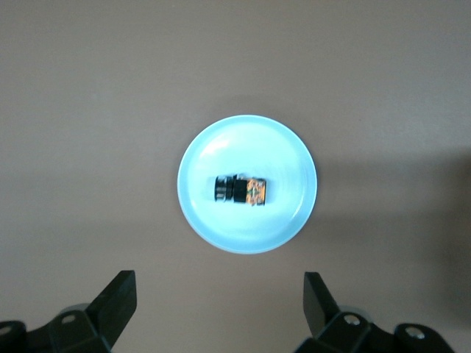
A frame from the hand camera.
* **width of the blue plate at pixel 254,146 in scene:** 18.5 centimetres
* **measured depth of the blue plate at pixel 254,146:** 38.5 centimetres
